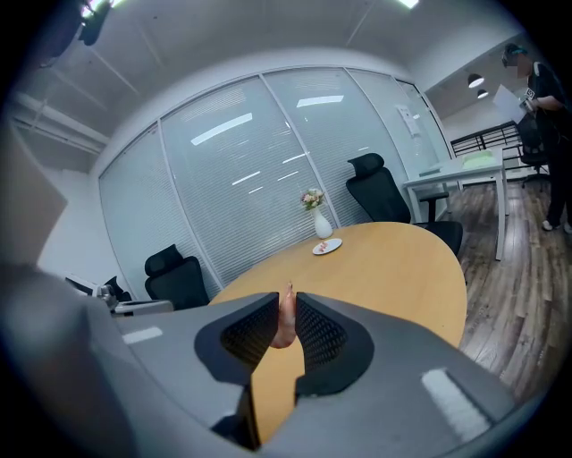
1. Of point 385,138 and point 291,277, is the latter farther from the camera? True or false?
False.
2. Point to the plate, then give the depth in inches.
328,247, 24.8 inches
